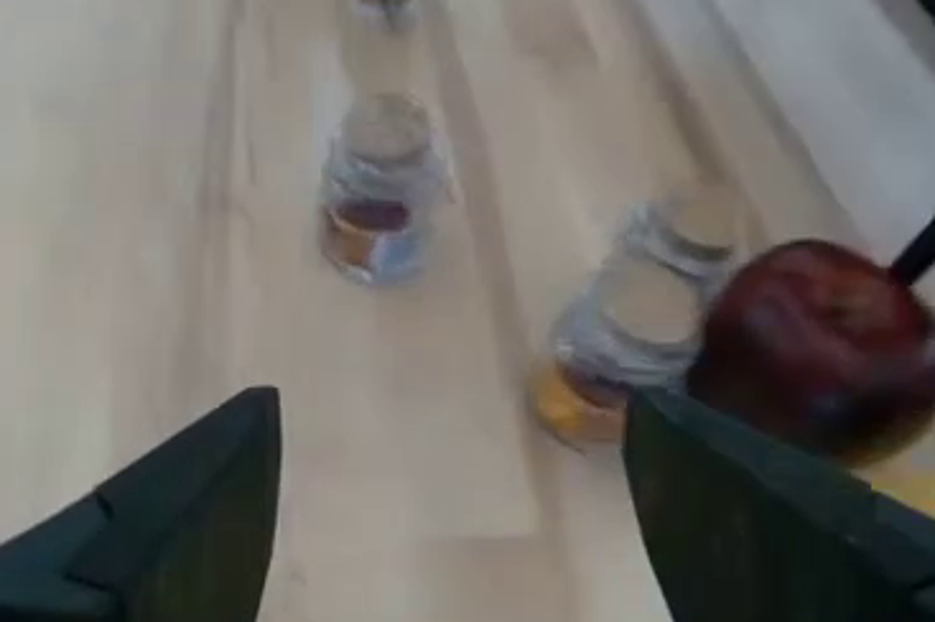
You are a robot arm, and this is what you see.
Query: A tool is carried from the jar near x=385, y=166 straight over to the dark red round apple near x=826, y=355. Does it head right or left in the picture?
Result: Right.
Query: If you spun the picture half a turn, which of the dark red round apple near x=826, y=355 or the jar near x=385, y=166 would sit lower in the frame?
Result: The jar.
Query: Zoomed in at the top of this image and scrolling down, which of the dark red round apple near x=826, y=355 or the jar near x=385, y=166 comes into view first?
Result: The jar.
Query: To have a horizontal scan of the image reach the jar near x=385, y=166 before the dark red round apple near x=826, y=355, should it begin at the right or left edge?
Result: Left.
